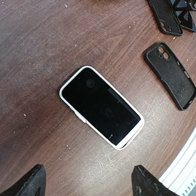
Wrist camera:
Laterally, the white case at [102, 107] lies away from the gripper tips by two centimetres right.
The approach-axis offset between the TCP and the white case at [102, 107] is fourteen centimetres.
